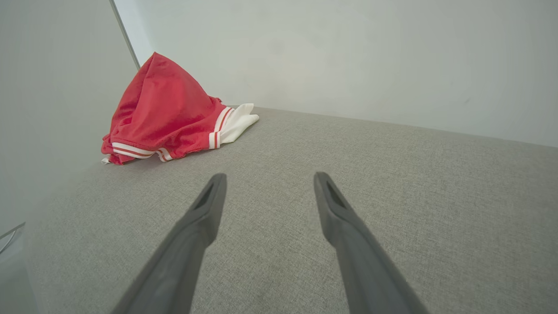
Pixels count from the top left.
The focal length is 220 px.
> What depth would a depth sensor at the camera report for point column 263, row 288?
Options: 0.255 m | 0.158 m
0.158 m
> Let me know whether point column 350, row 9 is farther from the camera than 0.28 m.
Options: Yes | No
Yes
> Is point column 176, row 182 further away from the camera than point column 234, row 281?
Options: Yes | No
Yes
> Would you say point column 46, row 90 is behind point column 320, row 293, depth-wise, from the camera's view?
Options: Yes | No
Yes
